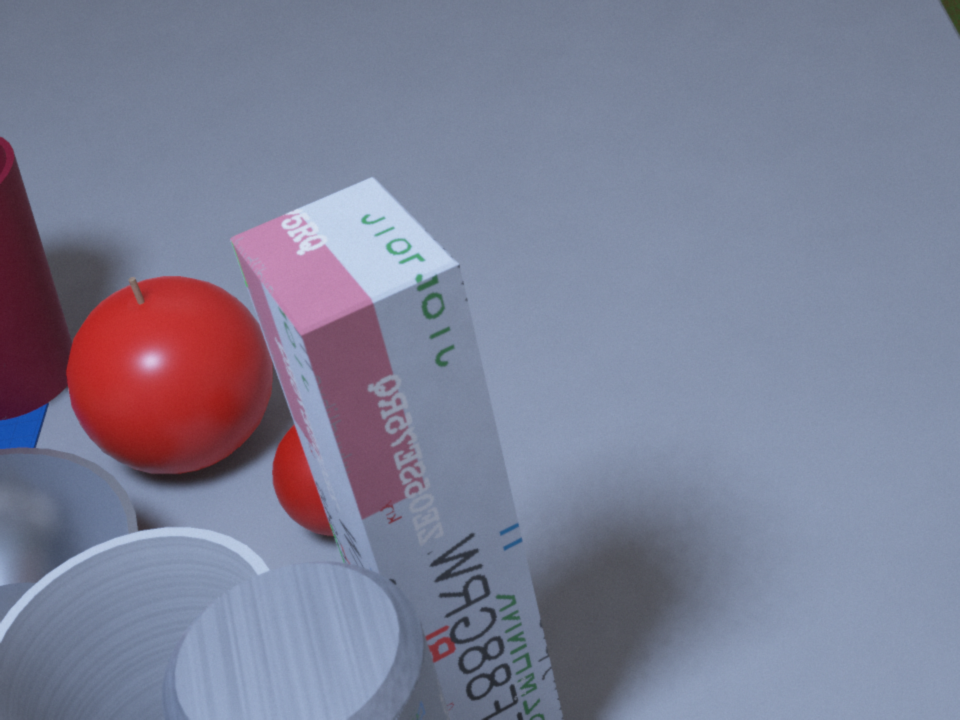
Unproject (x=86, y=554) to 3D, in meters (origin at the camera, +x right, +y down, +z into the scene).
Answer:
(-0.100, 0.050, 0.362)

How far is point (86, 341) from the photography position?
0.497 metres

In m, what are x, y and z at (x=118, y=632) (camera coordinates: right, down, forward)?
(-0.095, 0.072, 0.374)

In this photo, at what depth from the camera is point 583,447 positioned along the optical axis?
502mm

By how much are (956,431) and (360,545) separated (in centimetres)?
23.4

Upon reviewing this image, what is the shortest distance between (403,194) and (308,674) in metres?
0.402

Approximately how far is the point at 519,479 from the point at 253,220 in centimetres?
22.7

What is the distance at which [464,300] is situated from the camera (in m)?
0.300

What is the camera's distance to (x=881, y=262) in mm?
552

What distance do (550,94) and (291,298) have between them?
16.80 inches

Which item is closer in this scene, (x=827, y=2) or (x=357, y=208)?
(x=357, y=208)

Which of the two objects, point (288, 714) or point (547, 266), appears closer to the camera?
point (288, 714)

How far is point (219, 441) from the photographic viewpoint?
50.2 centimetres

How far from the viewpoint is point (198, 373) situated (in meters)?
0.487

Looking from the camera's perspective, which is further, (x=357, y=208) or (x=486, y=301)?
(x=486, y=301)

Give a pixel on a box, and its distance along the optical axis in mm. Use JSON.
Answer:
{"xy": [404, 434], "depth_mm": 312}

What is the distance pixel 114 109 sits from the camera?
30.23 inches

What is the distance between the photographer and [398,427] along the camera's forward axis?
1.016 feet
